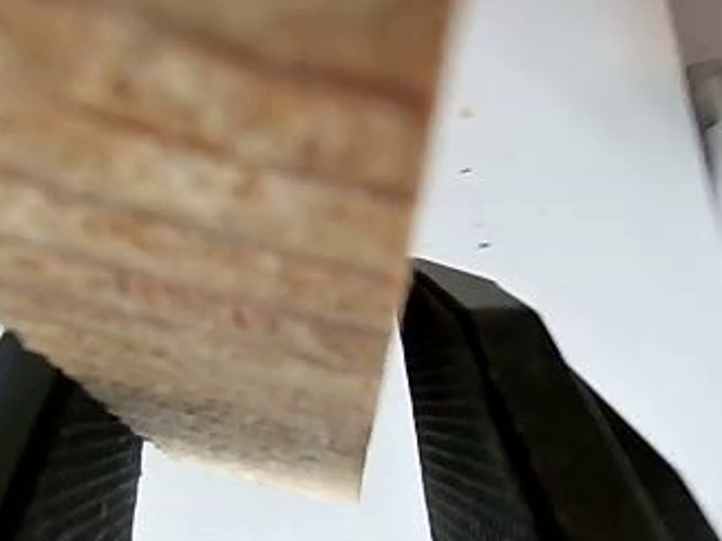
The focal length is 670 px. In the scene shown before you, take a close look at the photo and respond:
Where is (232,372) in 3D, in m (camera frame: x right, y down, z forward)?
(-0.012, 0.010, 0.064)

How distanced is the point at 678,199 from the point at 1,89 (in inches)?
9.63

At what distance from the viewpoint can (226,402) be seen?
71 mm

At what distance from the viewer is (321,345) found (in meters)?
0.06

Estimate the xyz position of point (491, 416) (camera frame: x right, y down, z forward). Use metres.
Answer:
(0.012, 0.013, 0.066)

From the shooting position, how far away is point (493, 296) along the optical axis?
7.9cm

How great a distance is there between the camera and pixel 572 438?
2.54 inches

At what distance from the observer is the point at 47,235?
48mm

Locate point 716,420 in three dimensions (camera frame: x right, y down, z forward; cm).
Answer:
(10.0, 4.2, 21.3)

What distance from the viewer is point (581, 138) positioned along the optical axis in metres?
0.25

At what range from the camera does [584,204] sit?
23.5 cm

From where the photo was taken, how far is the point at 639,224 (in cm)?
23.7

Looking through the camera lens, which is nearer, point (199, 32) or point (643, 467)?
point (199, 32)

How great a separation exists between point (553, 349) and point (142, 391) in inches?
1.66

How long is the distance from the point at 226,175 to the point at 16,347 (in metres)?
0.04

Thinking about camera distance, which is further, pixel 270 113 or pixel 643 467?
pixel 643 467

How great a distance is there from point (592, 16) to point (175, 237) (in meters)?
0.27

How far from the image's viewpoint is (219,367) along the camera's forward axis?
0.208 feet
